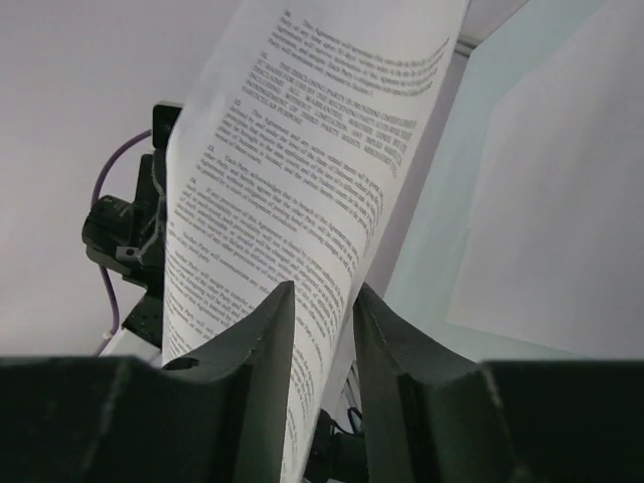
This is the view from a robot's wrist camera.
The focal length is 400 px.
Query: Find the depth of the point at (89, 131). I need it in inches. Answer in JSON.
Result: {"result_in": 28.2}
Query: What depth would a depth sensor at the camera report for the point at (535, 289) in inches? Answer in JSON.
Result: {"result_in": 14.2}
Query: what depth is the point at (151, 350) at
I need it in inches. Answer in JSON.
Result: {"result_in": 17.8}
Query: Which sits closer to the camera, the point at (630, 121) or the point at (364, 233), in this frame? Answer in JSON.
Result: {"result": "point at (364, 233)"}
Query: Between the point at (20, 344) and the point at (486, 326), what's closest to the camera? Answer in JSON.
Result: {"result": "point at (486, 326)"}
